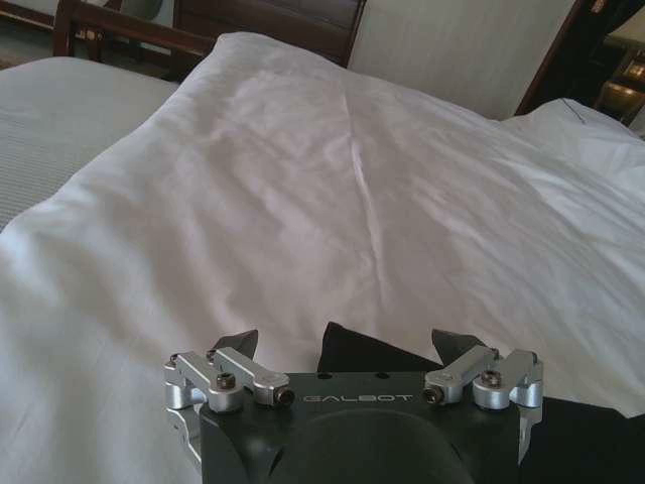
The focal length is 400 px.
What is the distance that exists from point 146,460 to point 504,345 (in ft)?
0.955

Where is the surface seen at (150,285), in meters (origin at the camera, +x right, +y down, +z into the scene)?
(-0.115, 0.025, 0.263)

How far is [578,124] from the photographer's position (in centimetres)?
118.6

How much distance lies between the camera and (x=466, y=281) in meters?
0.404

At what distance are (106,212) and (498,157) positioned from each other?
800 millimetres

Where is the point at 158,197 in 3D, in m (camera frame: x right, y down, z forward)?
(-0.151, -0.046, 0.360)

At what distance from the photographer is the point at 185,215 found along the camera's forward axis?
351 mm

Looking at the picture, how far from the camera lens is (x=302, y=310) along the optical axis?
292 millimetres

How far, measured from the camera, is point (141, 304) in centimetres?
24.6

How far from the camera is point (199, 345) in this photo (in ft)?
0.762

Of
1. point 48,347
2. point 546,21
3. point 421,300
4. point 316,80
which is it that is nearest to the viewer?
point 48,347

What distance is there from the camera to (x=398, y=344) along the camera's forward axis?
0.939ft

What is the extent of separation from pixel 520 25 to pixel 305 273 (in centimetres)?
355.0

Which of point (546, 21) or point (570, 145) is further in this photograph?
point (546, 21)

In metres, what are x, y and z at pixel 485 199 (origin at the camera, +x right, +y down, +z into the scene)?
(0.246, -0.075, 0.608)

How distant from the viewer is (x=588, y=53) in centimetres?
294.9

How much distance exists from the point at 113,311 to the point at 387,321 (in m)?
0.187

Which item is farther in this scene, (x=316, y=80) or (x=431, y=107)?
(x=431, y=107)

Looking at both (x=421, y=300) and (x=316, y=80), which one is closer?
(x=421, y=300)

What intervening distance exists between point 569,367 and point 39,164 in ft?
2.637

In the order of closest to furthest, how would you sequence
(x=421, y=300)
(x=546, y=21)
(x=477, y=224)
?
(x=421, y=300) → (x=477, y=224) → (x=546, y=21)

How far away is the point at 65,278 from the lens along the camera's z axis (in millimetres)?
245

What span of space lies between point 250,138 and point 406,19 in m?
2.977
